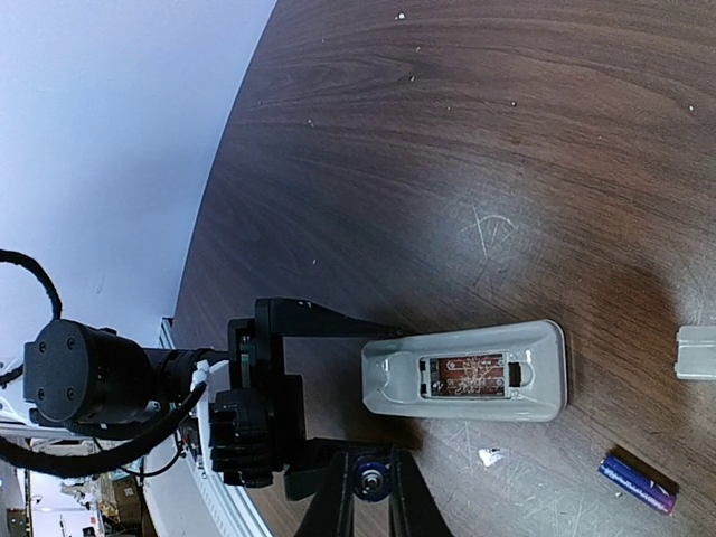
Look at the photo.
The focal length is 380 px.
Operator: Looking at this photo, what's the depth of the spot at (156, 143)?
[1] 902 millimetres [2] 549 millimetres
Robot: [2] 549 millimetres
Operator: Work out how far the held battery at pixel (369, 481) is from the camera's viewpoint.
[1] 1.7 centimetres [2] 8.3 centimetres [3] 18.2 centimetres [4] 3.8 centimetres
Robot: [2] 8.3 centimetres
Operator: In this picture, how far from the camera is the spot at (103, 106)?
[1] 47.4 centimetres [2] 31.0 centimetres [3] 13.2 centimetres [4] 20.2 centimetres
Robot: [1] 47.4 centimetres
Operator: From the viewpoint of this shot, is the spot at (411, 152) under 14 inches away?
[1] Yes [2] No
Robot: [1] Yes
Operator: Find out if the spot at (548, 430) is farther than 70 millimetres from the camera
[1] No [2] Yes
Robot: [2] Yes
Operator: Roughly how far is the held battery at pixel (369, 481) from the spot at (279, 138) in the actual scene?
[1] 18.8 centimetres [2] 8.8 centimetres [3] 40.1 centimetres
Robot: [3] 40.1 centimetres
